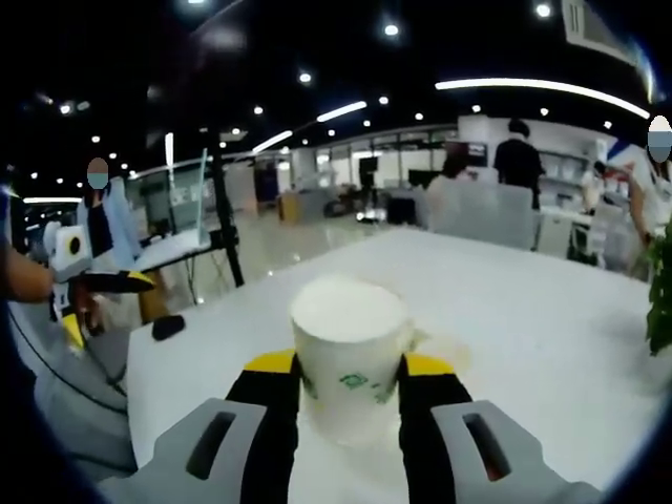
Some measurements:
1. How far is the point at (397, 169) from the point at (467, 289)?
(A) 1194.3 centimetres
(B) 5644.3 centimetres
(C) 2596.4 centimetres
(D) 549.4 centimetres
D
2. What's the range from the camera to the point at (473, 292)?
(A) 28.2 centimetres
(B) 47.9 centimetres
B
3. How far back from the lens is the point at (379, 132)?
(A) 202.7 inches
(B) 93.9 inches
A
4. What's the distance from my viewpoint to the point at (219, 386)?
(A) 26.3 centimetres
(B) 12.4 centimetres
A
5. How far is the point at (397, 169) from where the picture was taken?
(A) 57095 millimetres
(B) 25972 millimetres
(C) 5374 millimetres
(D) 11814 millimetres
C
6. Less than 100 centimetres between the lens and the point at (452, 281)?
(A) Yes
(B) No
A
